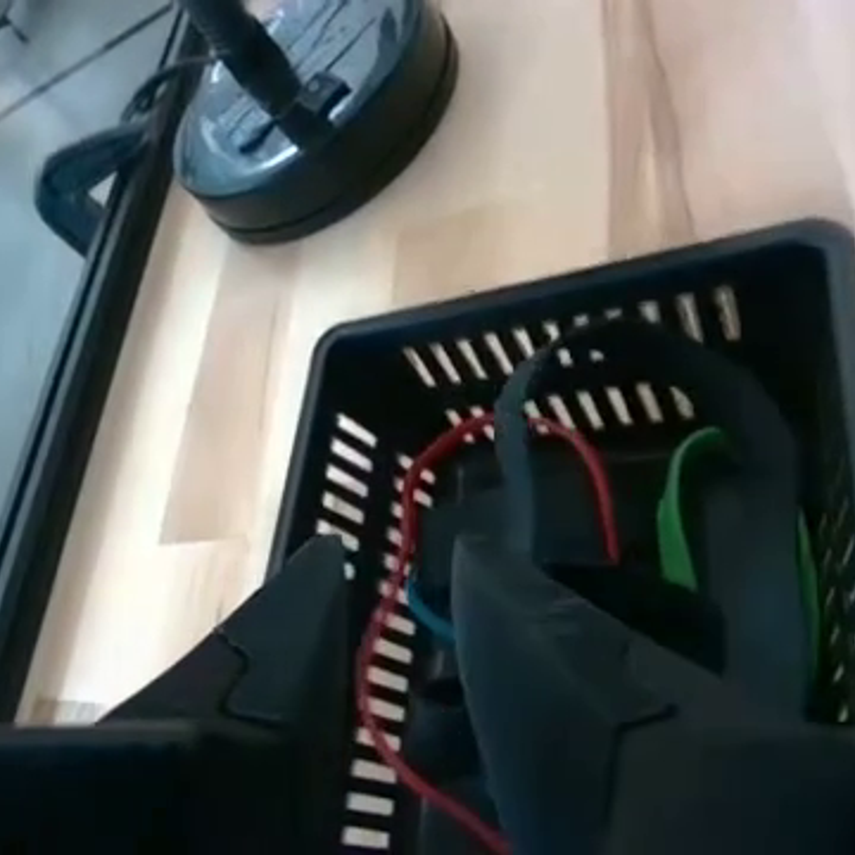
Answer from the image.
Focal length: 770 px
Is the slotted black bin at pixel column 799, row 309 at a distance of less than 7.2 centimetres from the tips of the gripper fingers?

No.

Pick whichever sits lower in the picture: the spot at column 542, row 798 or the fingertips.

The spot at column 542, row 798.

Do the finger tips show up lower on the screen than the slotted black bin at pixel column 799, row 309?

Yes.

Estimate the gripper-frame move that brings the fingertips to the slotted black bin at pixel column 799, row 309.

Right: 7.7 centimetres, up: 2.9 centimetres, forward: 4.5 centimetres.

